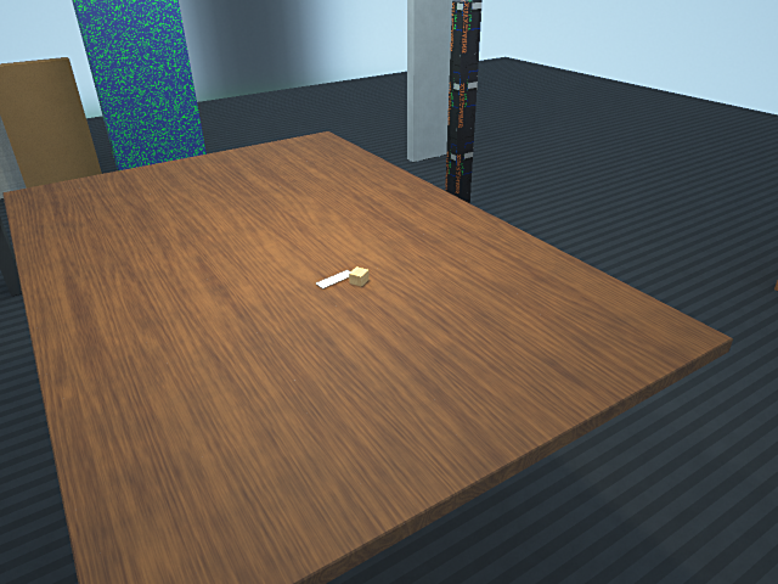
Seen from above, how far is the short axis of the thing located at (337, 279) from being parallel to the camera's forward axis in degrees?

41°

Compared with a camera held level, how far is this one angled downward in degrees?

31°

